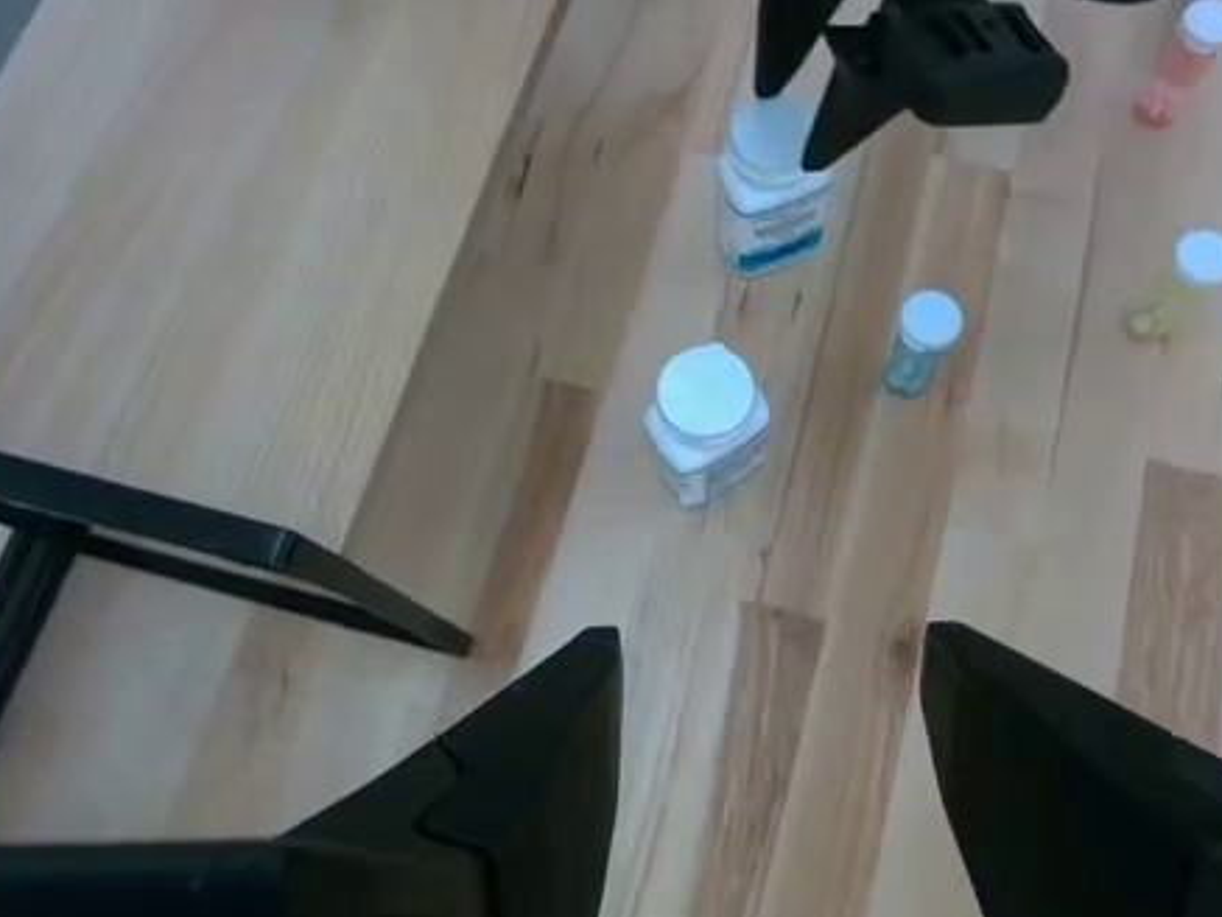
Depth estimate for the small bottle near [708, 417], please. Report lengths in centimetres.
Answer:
36.0 centimetres
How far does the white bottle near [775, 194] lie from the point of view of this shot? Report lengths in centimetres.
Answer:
40.6 centimetres
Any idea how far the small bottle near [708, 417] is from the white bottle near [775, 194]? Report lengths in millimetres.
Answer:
120 millimetres
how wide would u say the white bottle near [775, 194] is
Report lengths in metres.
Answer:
0.049 metres
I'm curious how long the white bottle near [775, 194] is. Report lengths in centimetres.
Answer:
8.2 centimetres
